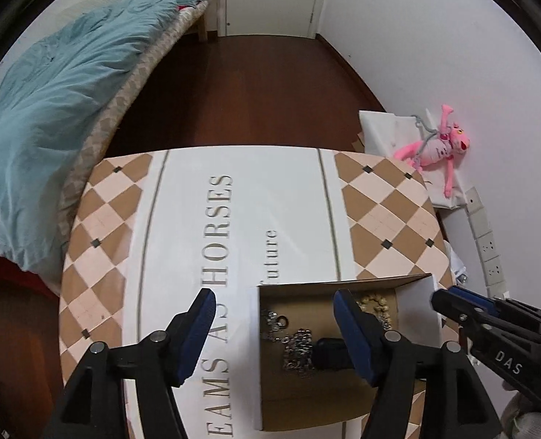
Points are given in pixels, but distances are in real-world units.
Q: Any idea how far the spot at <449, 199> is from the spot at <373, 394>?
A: About 78.0 cm, straight-line.
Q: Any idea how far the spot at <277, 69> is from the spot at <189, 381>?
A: About 160.0 cm, straight-line.
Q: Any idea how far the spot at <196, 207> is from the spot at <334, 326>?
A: About 21.0 cm, straight-line.
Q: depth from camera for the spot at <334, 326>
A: 21.3 cm.
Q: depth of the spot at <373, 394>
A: Around 15.4 cm.
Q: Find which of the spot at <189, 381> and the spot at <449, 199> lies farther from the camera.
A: The spot at <449, 199>, it's more distant.
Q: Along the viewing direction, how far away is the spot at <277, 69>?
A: Somewhere near 125.6 cm.
